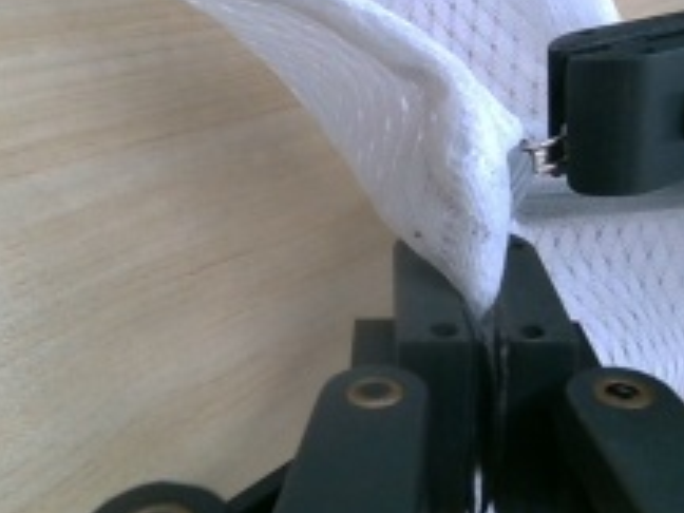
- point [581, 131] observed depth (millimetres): 109
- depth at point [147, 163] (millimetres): 127
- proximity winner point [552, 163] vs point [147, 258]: point [552, 163]
